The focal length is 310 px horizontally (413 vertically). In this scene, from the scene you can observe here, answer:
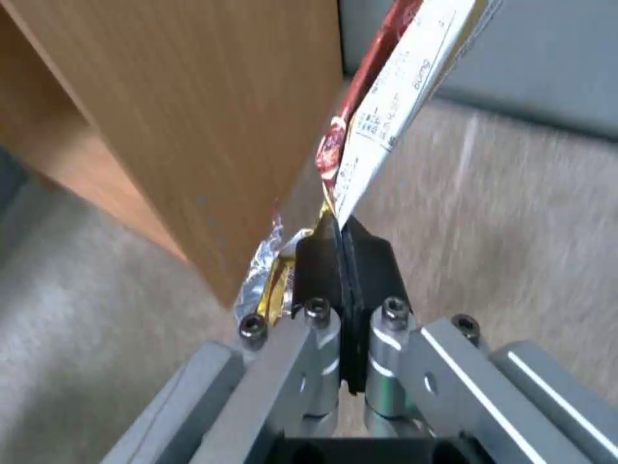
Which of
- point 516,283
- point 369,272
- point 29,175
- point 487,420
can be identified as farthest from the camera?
point 29,175

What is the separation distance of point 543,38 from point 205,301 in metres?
0.418

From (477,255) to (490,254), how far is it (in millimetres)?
11

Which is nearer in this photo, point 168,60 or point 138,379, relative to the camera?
point 168,60

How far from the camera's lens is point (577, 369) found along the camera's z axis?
0.246m

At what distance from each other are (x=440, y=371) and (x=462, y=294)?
234 millimetres

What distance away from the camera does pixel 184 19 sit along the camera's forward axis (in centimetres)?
22.6

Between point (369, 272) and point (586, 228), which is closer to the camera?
point (369, 272)

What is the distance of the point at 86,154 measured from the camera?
14.54 inches

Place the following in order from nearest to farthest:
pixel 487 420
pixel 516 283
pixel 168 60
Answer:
1. pixel 487 420
2. pixel 168 60
3. pixel 516 283

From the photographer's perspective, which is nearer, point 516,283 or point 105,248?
point 516,283

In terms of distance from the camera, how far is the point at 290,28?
1.128 feet

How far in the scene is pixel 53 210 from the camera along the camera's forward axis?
16.83 inches

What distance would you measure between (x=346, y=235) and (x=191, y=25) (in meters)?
0.186

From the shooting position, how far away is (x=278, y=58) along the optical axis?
13.24 inches

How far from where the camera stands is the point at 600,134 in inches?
13.05

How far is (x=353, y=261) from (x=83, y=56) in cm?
17.7

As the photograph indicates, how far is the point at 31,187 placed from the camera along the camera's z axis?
45.8 cm

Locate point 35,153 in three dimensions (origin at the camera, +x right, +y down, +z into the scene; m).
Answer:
(-0.347, -0.073, 0.393)

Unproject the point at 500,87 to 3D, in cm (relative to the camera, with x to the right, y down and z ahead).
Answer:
(24.1, -13.5, 39.0)

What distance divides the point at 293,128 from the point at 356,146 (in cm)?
27.3

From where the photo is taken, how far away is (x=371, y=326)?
93 mm

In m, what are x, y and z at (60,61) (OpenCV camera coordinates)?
(-0.134, -0.068, 0.167)
